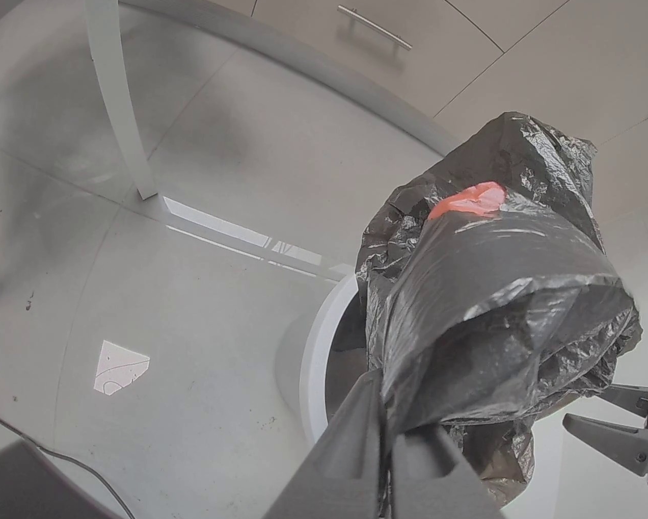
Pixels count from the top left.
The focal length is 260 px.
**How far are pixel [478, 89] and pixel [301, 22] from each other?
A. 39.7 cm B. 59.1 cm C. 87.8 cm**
A

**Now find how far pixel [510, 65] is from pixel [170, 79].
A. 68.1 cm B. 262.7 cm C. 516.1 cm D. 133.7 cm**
A

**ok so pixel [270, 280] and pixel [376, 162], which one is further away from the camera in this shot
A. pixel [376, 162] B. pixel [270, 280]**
A

